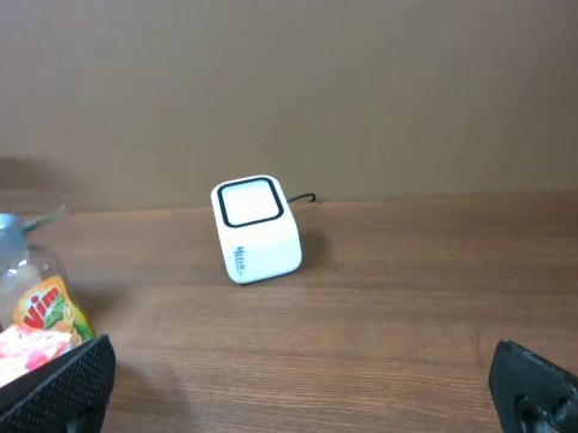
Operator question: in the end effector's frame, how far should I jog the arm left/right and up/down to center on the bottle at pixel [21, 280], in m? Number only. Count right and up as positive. [-0.208, -0.091]
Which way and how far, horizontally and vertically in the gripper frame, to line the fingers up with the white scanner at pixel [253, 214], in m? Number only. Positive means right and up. [-0.060, -0.120]
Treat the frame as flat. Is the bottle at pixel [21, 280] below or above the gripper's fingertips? above
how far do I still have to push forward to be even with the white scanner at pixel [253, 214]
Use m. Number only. 0.348
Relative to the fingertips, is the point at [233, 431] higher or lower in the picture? lower
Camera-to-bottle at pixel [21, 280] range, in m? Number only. 0.285
